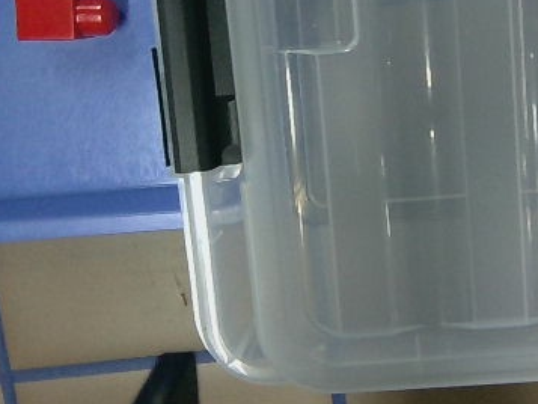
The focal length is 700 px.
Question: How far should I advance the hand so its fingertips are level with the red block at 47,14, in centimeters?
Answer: 29.0 cm forward.

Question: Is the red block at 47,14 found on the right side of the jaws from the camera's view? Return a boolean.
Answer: False

